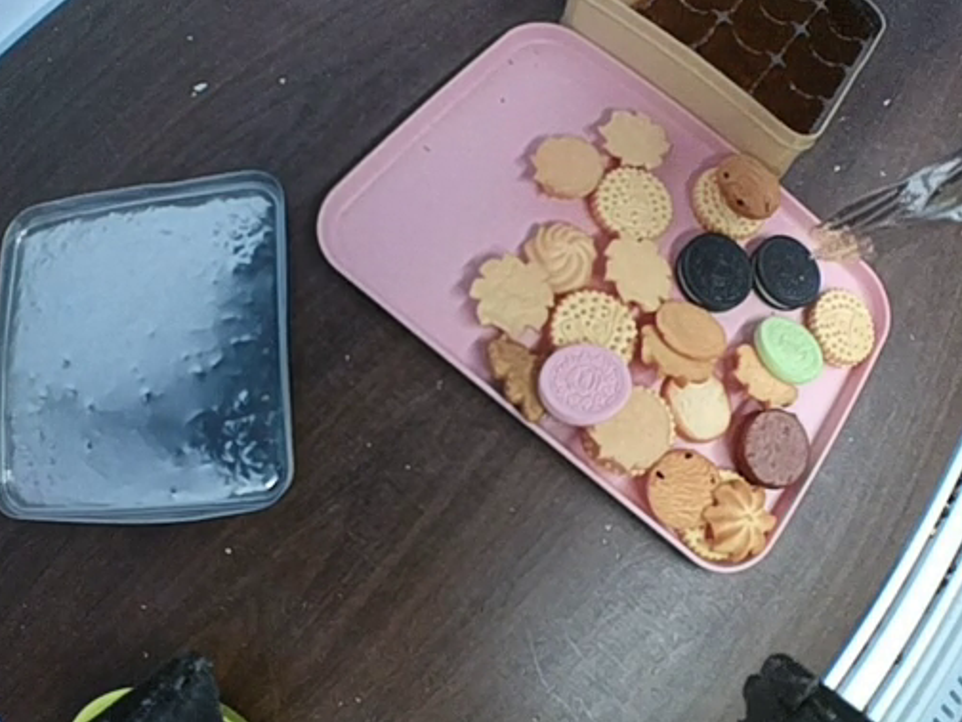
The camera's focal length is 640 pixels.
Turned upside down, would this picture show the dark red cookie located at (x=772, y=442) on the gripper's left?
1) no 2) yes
2
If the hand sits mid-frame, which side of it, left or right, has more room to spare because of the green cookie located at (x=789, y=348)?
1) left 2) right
1
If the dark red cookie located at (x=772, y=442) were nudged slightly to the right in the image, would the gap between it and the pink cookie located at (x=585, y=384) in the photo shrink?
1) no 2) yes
1
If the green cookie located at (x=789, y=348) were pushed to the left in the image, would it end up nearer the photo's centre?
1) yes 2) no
1
